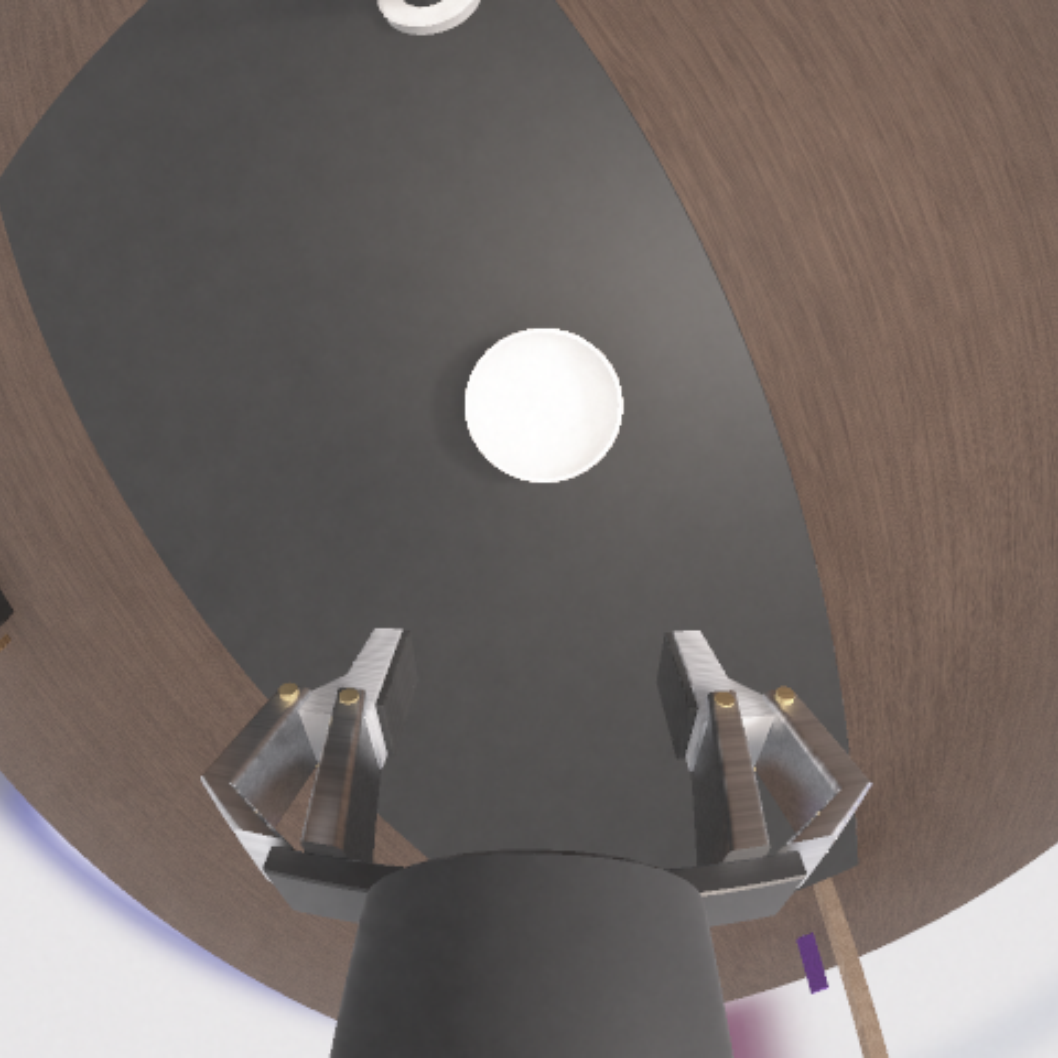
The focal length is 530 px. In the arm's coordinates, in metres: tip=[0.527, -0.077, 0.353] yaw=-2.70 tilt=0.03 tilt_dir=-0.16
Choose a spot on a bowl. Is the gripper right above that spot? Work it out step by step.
Bowl: at (543, 404)
Going straight down, the gripper lands at: (548, 415)
Gap right in the picture ≈ -0.005 m
Gap up in the picture ≈ 0.010 m
Picture right, in the arm's axes = (cos(yaw), sin(yaw)) = (cos(-2.70), sin(-2.70)) = (-0.904, -0.427)
Picture up, in the arm's axes = (-sin(yaw), cos(yaw)) = (0.427, -0.904)
Move = gap right × picture right + gap up × picture up = -0.005 × (-0.904, -0.427) + 0.010 × (0.427, -0.904) = (0.009, -0.007) m
New position = tip + move = (0.527, -0.077) + (0.009, -0.007) = (0.536, -0.084) m
Length of the move = √(0.009² + (-0.007)²) = 0.011 m
Lined up (within 0.02 m)? 0.011 < 0.02, so yes
